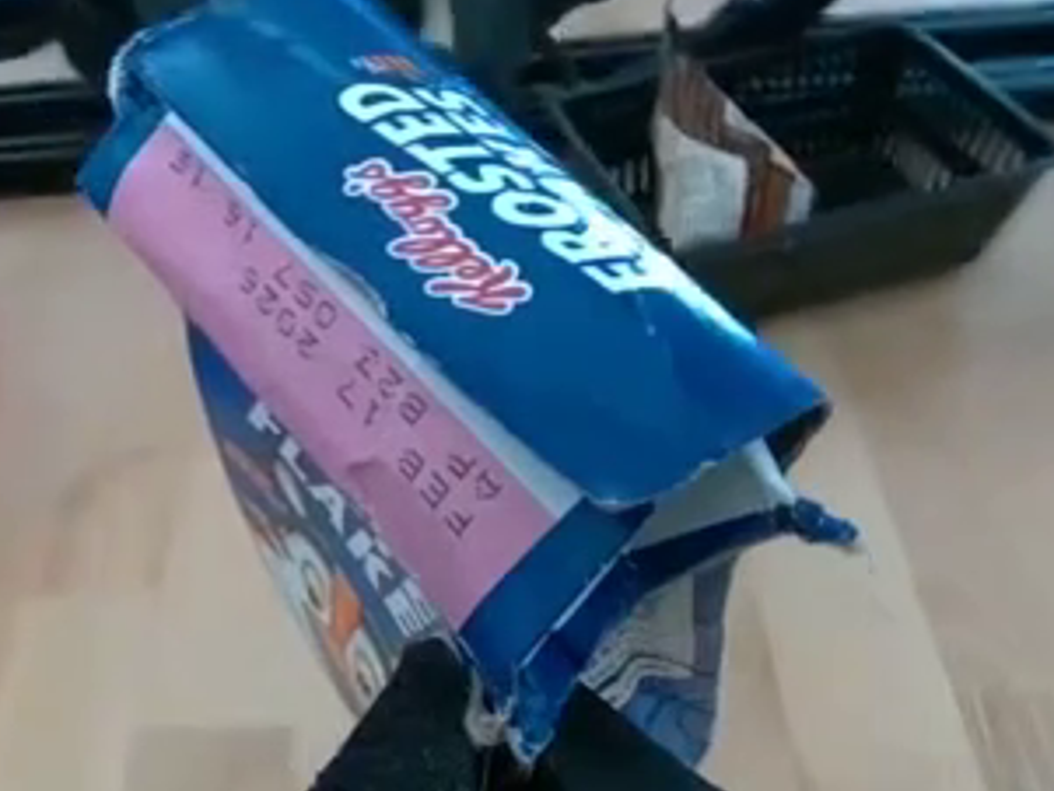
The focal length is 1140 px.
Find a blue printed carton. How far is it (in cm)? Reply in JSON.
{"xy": [509, 425], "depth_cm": 8.0}
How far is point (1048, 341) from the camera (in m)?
0.402
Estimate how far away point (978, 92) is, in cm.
42.1
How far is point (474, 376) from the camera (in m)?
0.082
